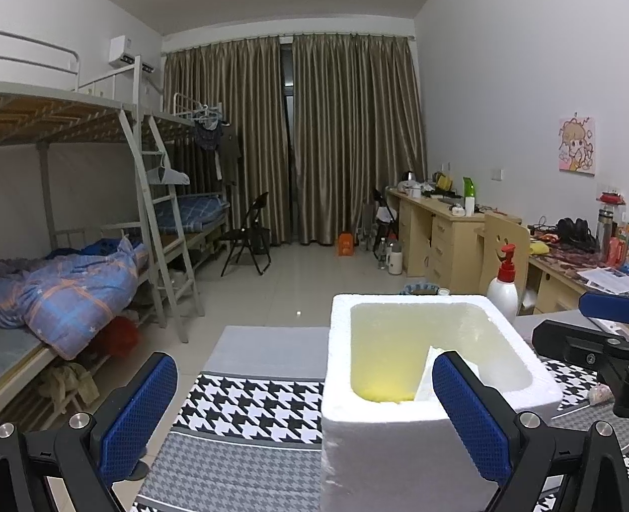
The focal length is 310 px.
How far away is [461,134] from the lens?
251.7 cm

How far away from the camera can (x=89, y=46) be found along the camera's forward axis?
1.808m

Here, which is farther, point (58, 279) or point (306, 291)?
point (306, 291)

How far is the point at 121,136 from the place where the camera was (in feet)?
7.354

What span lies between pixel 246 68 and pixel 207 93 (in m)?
0.586

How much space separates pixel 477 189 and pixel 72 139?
340.6 centimetres

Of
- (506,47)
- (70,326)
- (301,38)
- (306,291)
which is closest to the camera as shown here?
(70,326)

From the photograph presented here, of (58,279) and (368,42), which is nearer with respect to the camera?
(58,279)

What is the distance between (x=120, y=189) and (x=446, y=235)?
2996mm

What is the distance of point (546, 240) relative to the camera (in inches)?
45.28

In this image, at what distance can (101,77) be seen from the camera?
1.431 metres

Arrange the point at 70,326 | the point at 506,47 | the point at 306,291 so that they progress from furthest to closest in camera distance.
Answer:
the point at 306,291, the point at 506,47, the point at 70,326

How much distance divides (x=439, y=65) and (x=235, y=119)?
246.9 cm

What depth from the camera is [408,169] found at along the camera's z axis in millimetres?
3621

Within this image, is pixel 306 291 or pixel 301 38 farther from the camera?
pixel 301 38

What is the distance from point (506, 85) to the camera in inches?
64.98

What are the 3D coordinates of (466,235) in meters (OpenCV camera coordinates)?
(0.915, -0.126, 1.705)

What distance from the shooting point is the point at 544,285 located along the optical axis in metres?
0.900

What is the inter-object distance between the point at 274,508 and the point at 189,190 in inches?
154.56

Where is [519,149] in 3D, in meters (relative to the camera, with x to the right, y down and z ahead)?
(1.383, -0.723, 1.673)

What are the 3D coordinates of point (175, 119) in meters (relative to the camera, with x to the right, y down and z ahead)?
(-1.101, -1.098, 2.132)

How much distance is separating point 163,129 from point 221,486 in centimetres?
290.0

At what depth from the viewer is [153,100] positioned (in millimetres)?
3179
